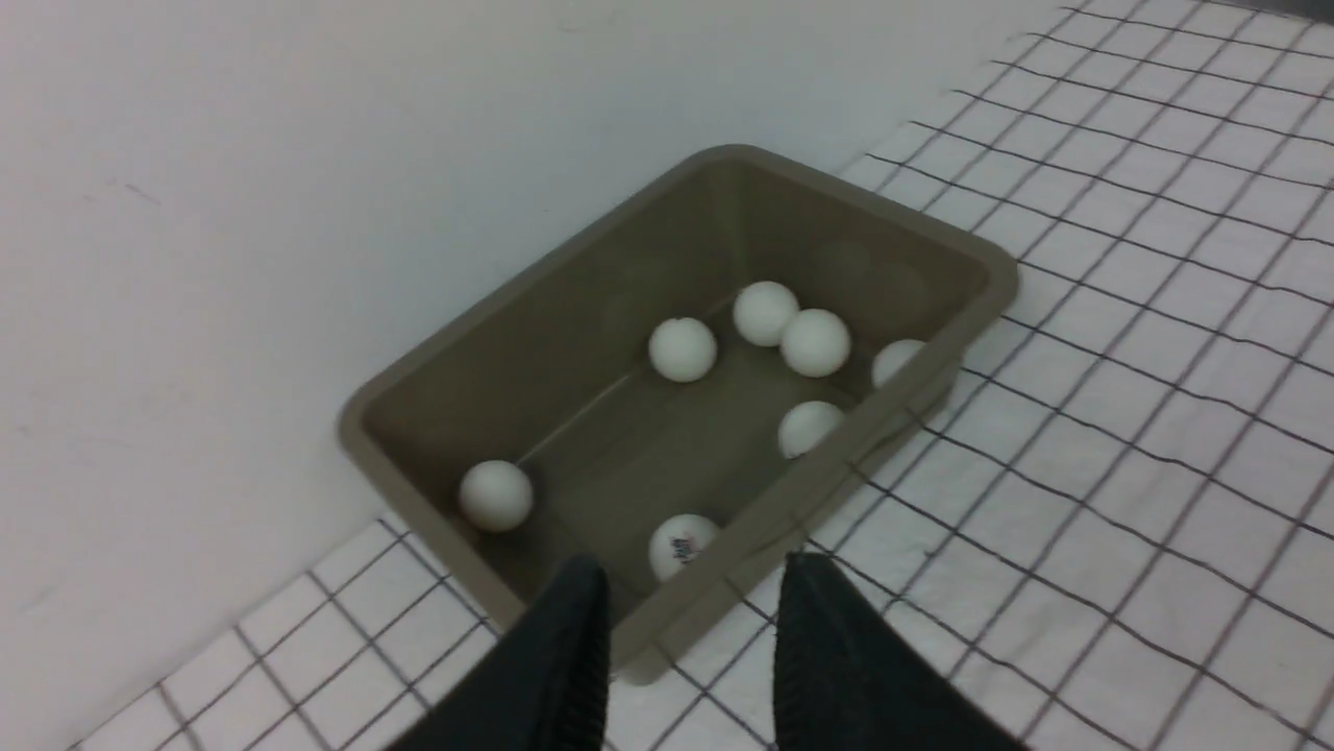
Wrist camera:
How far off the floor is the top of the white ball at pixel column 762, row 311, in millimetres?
37 mm.
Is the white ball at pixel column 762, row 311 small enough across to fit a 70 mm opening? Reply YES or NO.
YES.
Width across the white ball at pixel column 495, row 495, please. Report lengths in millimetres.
41 mm.
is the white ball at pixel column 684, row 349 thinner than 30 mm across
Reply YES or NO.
NO.
